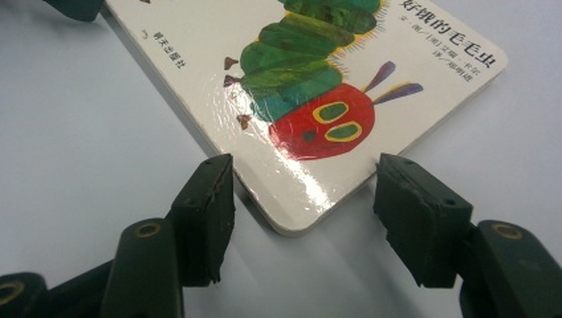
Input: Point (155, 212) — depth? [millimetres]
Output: 109
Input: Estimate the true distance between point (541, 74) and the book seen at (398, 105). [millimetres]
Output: 88
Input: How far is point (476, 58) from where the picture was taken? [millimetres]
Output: 118
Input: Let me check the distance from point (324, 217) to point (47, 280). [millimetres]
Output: 99
